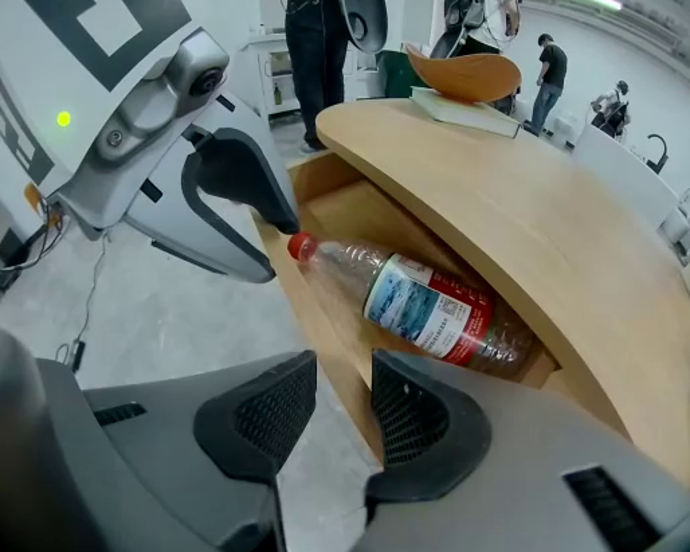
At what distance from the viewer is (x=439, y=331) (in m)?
0.133

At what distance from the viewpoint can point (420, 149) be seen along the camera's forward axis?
0.601 feet

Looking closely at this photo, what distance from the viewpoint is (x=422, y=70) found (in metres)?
0.242

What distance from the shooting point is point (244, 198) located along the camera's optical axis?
141 mm

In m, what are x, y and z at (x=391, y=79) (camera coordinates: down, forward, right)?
(-2.227, 1.674, 0.552)

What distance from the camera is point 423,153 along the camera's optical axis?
178 millimetres

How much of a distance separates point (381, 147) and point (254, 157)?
0.135 meters

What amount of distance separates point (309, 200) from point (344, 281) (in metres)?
0.179

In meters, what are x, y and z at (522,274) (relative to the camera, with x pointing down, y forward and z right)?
(0.002, 0.095, 0.102)

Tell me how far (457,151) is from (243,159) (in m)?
0.221

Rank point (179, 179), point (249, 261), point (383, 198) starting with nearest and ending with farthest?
point (179, 179) → point (249, 261) → point (383, 198)

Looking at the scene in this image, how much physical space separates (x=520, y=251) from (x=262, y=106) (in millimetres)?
1914

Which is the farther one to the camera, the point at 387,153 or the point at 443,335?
the point at 387,153

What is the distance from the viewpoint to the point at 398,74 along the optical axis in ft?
5.142

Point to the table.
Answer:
[533, 219]

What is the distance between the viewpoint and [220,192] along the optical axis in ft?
0.451

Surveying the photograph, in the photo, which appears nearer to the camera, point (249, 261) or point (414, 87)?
point (249, 261)

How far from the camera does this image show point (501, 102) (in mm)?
1970
